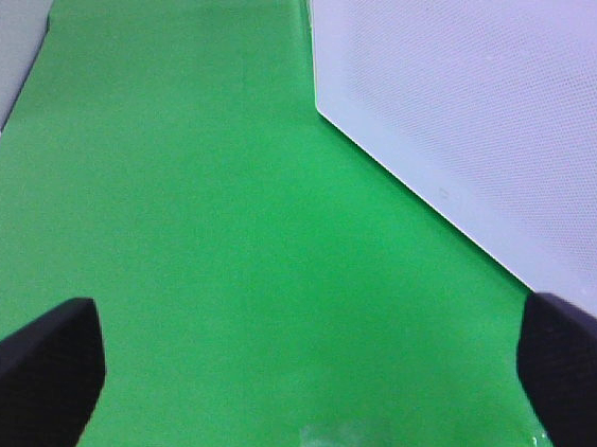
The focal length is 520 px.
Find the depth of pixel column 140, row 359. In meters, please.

Roughly 0.400 m.

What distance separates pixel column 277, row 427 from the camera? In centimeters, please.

Pixel column 277, row 427 sits about 36.2 cm away.

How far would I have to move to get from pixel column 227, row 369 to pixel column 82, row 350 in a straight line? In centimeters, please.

Looks like 28.9 cm.

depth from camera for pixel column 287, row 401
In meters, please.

Maybe 0.372 m.

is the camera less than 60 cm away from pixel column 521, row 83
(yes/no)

Yes

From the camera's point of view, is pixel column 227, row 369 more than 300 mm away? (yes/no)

Yes

